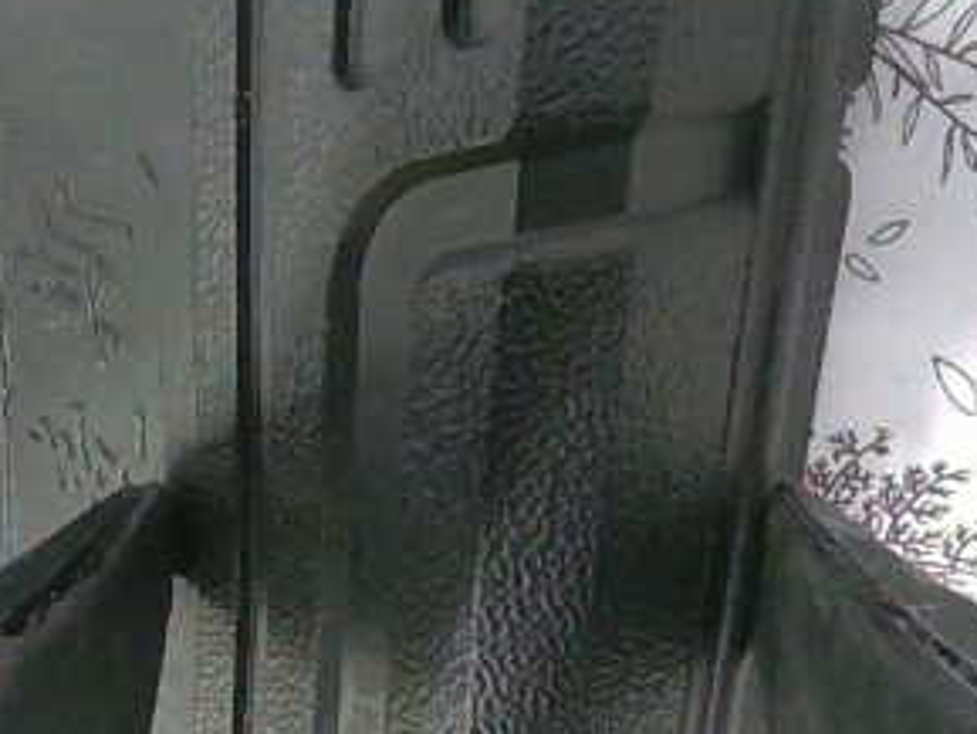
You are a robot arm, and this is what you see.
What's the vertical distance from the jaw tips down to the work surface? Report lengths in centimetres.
4.1 centimetres
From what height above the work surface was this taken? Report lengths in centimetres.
15.4 centimetres
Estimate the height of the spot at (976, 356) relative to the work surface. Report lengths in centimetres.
0.0 centimetres
